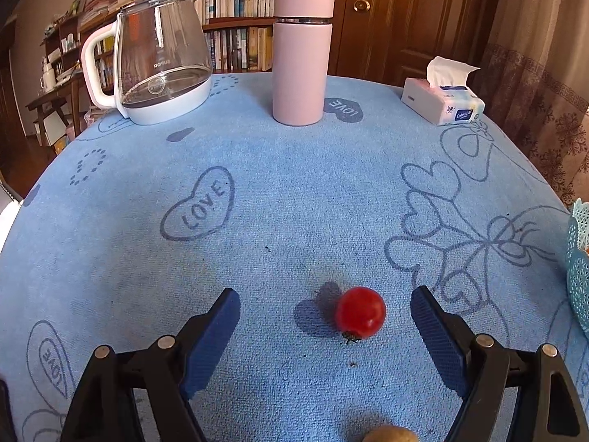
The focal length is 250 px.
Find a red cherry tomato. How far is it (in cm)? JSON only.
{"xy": [361, 313], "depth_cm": 12.2}
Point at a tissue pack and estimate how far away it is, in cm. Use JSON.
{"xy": [442, 99], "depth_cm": 30.4}
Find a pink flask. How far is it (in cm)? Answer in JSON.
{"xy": [301, 58], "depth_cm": 22.1}
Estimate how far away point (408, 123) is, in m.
0.32
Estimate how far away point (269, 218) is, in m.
0.18
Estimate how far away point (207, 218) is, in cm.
17.6
